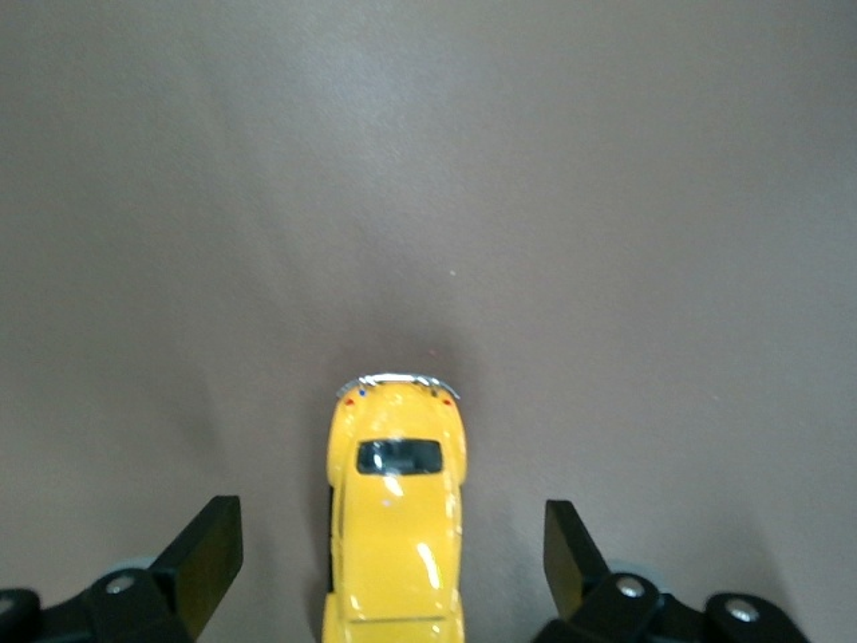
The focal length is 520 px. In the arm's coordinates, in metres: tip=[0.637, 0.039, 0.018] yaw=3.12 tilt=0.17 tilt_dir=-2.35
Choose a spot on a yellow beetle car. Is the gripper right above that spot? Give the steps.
Yellow beetle car: pixel (397, 448)
Going straight down, the gripper lands at: (397, 512)
Offset right in the picture ≈ 0.001 m
Offset up in the picture ≈ 0.020 m
Picture right, in the arm's axes = (cos(yaw), sin(yaw)) = (cos(3.12), sin(3.12)) = (-1.000, 0.022)
Picture up, in the arm's axes = (-sin(yaw), cos(yaw)) = (-0.022, -1.000)
Move = offset right * picture right + offset up * picture up = 0.001 * (-1.000, 0.022) + 0.020 * (-0.022, -1.000) = (-0.001, -0.020) m
Target = tip + move = (0.637, 0.039) + (-0.001, -0.020) = (0.636, 0.019) m
Length of the move = sqrt((-0.001)^2 + (-0.020)^2) = 0.02002 m
Lined up (within 0.02 m)? 0.02002 >= 0.02, so no
